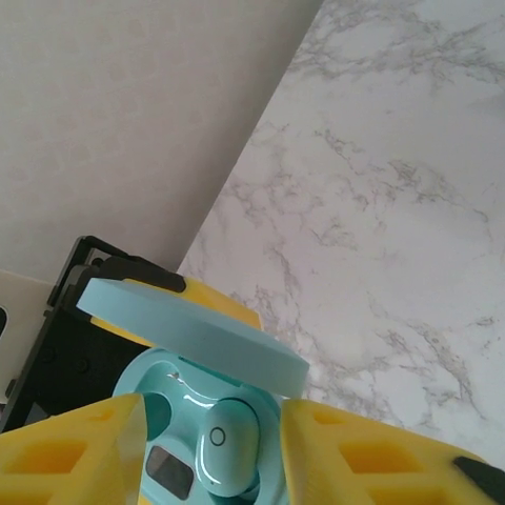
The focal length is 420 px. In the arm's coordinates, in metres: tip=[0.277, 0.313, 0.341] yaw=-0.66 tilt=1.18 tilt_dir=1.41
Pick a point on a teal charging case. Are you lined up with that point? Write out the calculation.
Teal charging case: pixel (199, 404)
Going straight down, the gripper lands at: (226, 414)
Offset right in the image ~ -0.013 m
Offset up in the image ~ 0.004 m
Image right, in the arm's axes = (cos(yaw), sin(yaw)) = (cos(-0.66), sin(-0.66)) = (0.790, -0.613)
Image up, in the arm's axes = (-sin(yaw), cos(yaw)) = (0.613, 0.790)
Move = offset right * image right + offset up * image up = -0.013 * (0.790, -0.613) + 0.004 * (0.613, 0.790) = (-0.008, 0.011) m
New position = tip + move = (0.277, 0.313) + (-0.008, 0.011) = (0.269, 0.324) m
Length of the move = sqrt((-0.008)**2 + 0.011**2) = 0.014 m
Lined up (within 0.02 m)? 0.014 < 0.02, so yes
